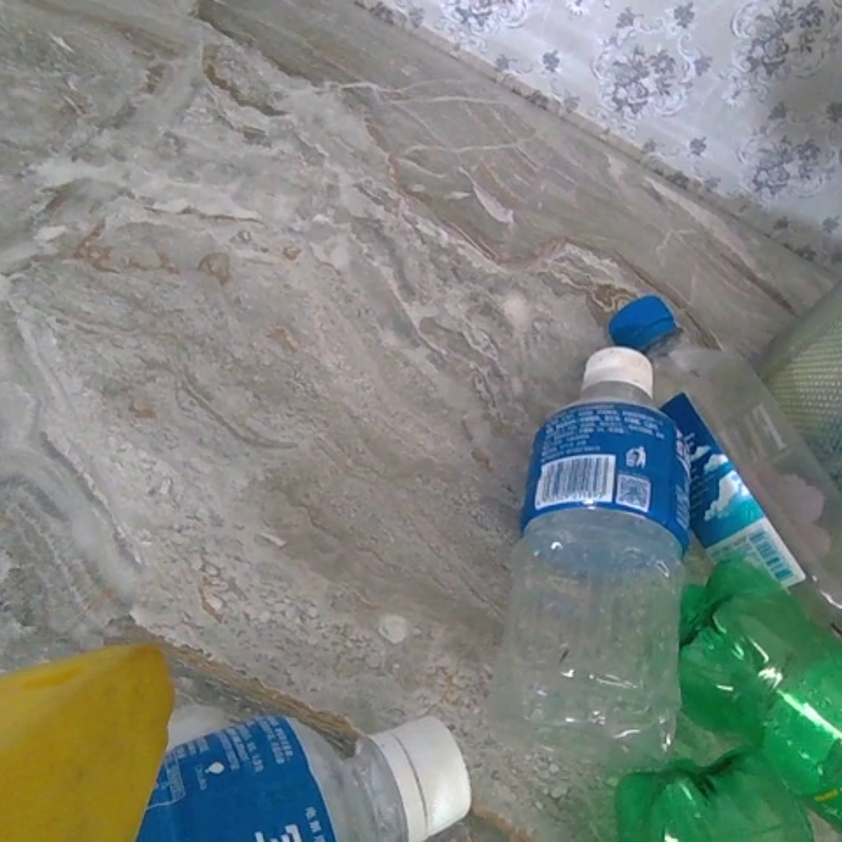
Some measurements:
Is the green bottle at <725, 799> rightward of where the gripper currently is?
yes

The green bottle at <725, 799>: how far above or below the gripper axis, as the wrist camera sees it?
down by 12.6 cm

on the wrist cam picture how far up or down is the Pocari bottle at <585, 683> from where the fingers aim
down by 8.7 cm

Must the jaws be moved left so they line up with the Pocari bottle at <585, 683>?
no

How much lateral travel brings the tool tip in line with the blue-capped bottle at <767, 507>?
right by 10.5 cm

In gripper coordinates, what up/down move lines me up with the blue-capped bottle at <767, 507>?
down by 8.1 cm

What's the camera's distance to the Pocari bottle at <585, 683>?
20.4 cm

